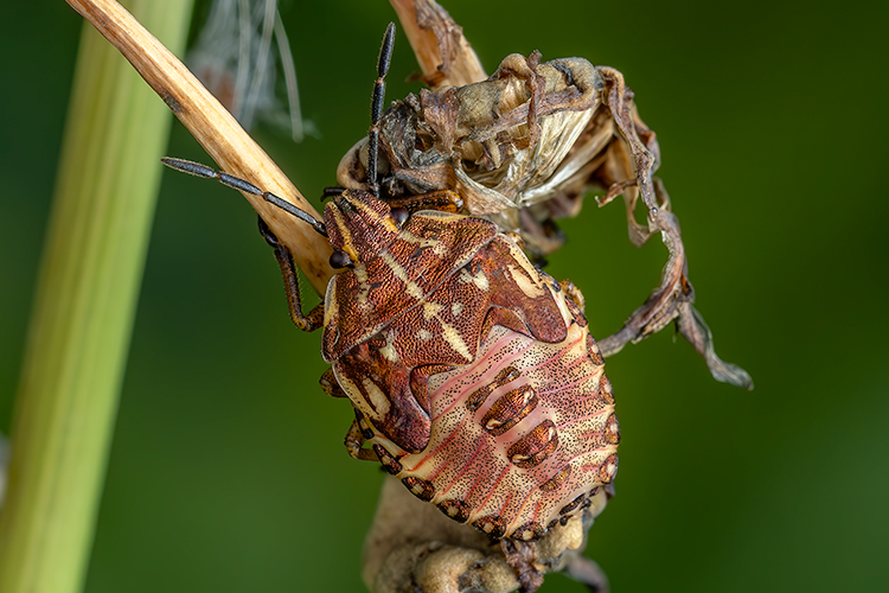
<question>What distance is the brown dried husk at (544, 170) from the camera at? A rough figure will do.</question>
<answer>approximately 0.03 m</answer>
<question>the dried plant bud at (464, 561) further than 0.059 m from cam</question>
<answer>no</answer>
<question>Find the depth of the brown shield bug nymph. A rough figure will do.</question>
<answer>approximately 0.03 m</answer>
